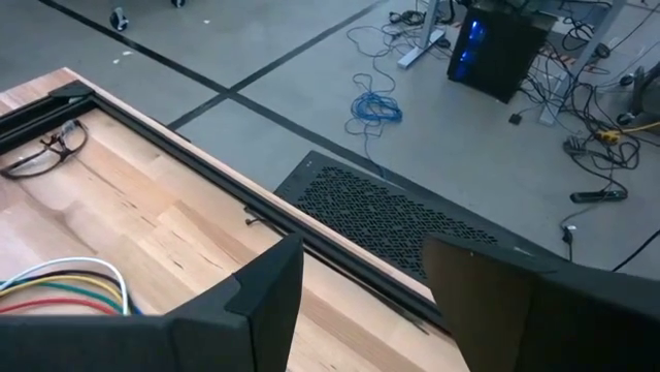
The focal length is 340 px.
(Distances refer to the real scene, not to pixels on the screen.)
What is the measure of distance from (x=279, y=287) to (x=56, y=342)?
44 mm

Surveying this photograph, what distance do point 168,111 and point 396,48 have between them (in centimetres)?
172.3

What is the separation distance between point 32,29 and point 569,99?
153.95 inches

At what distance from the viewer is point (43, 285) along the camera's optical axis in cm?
42.3

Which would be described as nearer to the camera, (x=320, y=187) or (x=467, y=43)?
(x=320, y=187)

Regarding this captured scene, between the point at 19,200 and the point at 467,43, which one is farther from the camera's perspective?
the point at 467,43

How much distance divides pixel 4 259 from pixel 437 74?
2.448 metres

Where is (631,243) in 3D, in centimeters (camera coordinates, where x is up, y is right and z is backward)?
(-25.2, 137.5, -151.7)

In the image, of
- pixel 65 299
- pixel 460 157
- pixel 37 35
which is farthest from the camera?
pixel 37 35

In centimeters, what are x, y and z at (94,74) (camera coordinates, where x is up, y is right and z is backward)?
(74.4, -156.1, -217.9)

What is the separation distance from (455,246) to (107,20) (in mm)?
3453

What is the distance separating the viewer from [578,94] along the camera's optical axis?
224.6 centimetres

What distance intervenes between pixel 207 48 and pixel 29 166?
7.257 feet

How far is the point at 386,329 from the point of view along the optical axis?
0.409 meters

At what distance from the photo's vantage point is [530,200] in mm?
1655

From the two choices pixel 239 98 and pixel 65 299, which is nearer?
pixel 65 299

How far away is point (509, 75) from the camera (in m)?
2.098

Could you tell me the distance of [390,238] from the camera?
805 millimetres

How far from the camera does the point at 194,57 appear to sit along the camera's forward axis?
237.9 cm

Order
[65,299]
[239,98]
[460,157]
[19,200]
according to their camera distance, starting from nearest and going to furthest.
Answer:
1. [65,299]
2. [19,200]
3. [460,157]
4. [239,98]

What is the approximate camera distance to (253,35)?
2622mm

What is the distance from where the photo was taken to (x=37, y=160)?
555 millimetres

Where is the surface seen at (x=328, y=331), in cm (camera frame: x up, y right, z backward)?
(-17.3, -0.4, -40.5)
